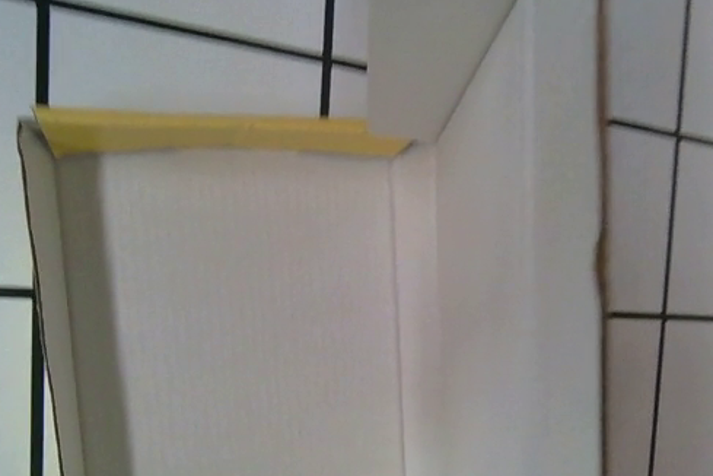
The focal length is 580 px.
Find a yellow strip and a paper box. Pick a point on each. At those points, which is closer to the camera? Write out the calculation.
Yellow strip: pixel (75, 132), depth ≈ 18.3 cm
Paper box: pixel (328, 326), depth ≈ 24.5 cm
Comparison: 18.3 < 24.5
Closer: yellow strip
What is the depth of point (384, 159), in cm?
24.9
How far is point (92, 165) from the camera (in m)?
0.205
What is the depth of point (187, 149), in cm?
21.7
